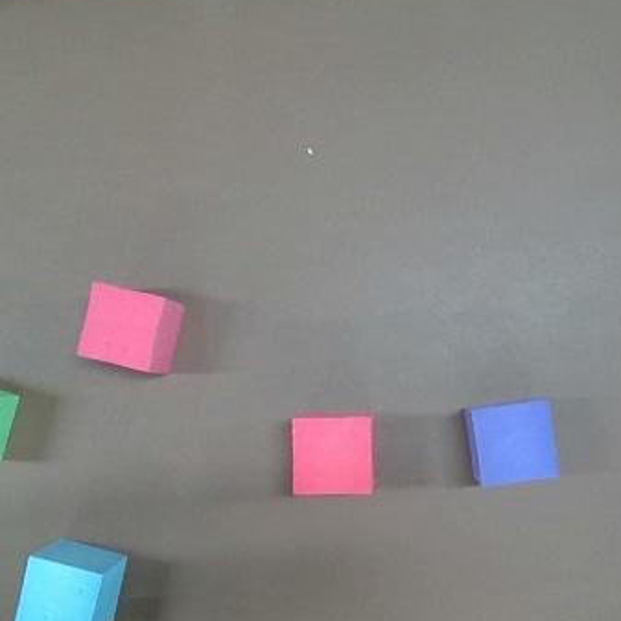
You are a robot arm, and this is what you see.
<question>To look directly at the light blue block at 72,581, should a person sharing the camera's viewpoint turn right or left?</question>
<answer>left</answer>
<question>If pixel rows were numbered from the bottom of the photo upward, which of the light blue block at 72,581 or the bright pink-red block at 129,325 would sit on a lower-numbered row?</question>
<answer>the light blue block</answer>
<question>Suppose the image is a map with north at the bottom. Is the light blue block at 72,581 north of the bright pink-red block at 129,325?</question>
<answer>yes</answer>
